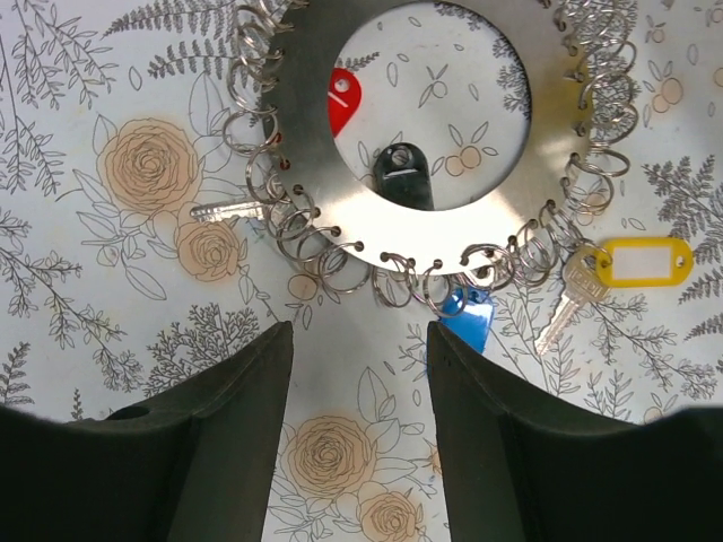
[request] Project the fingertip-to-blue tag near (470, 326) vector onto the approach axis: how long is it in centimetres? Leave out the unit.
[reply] 2.6
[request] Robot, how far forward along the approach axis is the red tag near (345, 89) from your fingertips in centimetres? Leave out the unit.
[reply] 9.7
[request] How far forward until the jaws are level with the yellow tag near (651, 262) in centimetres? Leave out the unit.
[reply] 5.2
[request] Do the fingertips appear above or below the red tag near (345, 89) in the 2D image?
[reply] below
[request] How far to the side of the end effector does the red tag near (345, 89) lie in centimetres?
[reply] left: 0.6
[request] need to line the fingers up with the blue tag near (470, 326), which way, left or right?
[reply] right
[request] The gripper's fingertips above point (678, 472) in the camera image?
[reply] yes
